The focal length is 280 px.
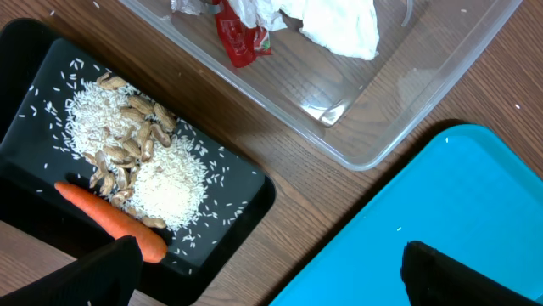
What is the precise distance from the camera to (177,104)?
282 millimetres

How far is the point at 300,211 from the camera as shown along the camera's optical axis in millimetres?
321

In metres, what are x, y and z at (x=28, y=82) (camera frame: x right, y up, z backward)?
(-0.237, 0.068, -0.264)

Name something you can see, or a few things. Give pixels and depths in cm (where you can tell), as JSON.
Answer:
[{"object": "black tray", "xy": [246, 195], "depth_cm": 31.0}, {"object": "carrot", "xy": [107, 216], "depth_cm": 29.1}, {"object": "clear tub", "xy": [372, 145]}, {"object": "red wrapper", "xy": [237, 38], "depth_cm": 23.4}]

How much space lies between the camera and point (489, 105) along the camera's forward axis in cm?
29.6

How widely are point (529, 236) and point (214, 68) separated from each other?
422 mm

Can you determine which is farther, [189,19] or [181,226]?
[181,226]

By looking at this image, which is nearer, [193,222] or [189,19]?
[189,19]

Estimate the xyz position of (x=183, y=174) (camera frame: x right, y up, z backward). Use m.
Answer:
(-0.096, -0.023, -0.296)

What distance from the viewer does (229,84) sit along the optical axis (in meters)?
0.28

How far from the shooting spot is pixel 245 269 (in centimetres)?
34.0

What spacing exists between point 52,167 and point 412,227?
1.349ft

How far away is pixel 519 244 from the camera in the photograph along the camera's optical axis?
34.3 centimetres

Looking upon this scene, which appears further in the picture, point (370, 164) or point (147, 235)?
point (147, 235)

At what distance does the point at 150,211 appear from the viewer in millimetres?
306

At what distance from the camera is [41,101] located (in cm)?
27.1

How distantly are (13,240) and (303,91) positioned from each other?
1.213 feet
